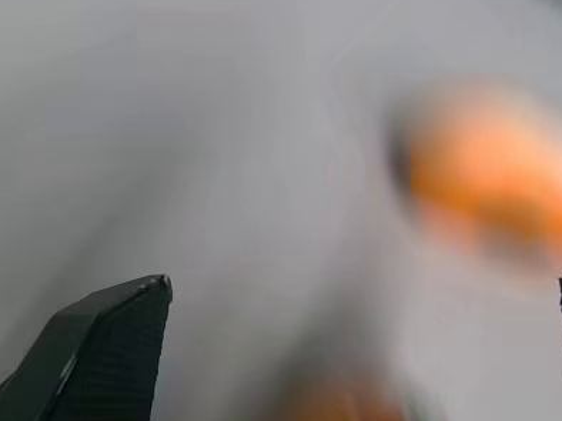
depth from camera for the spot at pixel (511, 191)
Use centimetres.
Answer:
~19.9 cm
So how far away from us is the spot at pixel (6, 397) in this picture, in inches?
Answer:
~2.5 in
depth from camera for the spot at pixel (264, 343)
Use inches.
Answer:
~5.6 in
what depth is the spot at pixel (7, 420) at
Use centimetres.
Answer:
~6.1 cm
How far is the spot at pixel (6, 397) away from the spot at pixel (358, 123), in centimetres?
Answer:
~16.9 cm
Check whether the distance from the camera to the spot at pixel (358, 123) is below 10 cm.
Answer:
No
